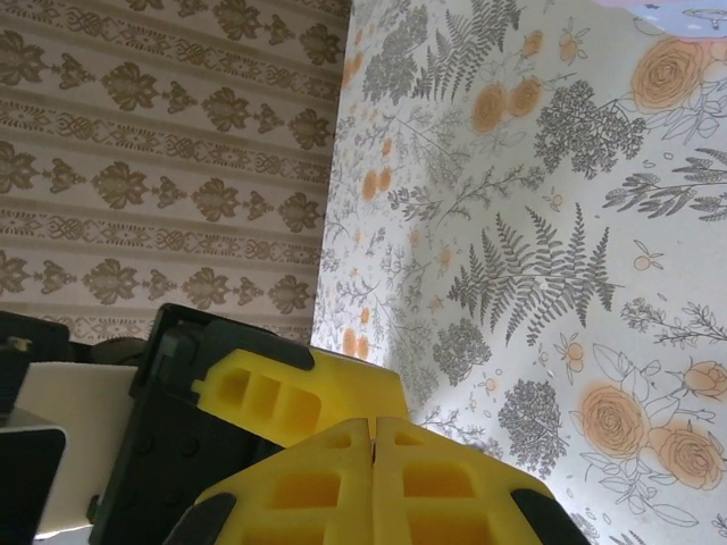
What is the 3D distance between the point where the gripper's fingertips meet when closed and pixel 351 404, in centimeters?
1.7

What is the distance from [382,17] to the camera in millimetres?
569

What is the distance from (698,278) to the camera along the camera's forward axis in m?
0.216

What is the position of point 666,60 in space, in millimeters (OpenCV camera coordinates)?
(163, -115, 239)

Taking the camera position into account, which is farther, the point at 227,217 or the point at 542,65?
the point at 227,217

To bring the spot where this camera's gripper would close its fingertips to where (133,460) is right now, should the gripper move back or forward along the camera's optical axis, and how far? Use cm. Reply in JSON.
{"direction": "forward", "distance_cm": 3.8}

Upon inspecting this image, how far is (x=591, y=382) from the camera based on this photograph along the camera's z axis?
0.863 feet

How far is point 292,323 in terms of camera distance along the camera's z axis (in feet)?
2.528

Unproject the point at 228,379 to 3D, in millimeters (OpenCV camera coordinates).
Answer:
(-40, 31, 128)

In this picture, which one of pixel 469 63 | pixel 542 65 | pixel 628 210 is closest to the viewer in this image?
pixel 628 210

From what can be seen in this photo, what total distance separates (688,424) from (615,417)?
39 millimetres

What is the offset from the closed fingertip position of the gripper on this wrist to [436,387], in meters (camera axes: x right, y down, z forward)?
(0.062, 0.069, 0.306)

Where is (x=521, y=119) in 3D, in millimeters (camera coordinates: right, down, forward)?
(117, -115, 332)

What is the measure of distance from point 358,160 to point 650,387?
0.453 meters

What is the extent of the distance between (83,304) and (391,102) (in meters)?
0.515

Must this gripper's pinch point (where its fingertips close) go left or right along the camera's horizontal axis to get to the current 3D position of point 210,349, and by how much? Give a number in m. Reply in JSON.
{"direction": "left", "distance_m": 0.048}

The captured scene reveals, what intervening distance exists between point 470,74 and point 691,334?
0.920 ft

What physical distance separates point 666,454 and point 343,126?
565mm

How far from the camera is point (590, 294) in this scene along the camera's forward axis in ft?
0.881

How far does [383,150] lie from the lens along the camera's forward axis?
1.751ft

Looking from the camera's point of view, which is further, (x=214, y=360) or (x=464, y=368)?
(x=464, y=368)

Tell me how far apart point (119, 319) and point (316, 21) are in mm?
571

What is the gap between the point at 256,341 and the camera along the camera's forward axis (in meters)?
0.127

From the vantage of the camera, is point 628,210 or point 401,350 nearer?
point 628,210

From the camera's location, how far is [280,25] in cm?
70.9

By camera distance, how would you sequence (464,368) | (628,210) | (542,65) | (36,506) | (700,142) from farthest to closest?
(464,368) → (542,65) → (628,210) → (700,142) → (36,506)

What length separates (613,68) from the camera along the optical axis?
0.266 metres
